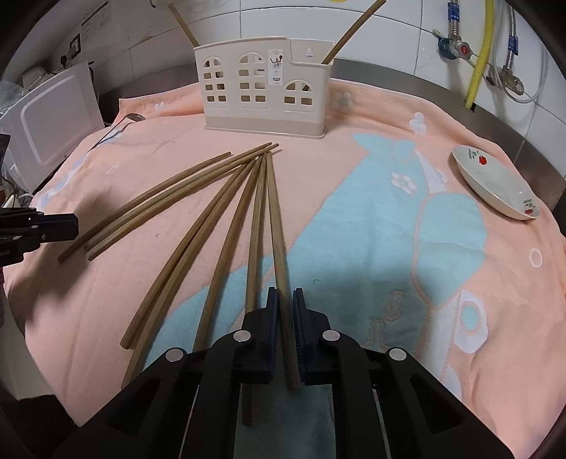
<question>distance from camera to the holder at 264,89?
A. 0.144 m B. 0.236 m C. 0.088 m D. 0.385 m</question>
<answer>B. 0.236 m</answer>
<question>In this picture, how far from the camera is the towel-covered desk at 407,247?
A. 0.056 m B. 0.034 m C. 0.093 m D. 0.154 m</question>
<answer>D. 0.154 m</answer>
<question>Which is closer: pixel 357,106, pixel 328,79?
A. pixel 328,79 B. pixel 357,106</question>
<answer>A. pixel 328,79</answer>
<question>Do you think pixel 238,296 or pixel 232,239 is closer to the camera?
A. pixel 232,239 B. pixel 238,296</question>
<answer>B. pixel 238,296</answer>
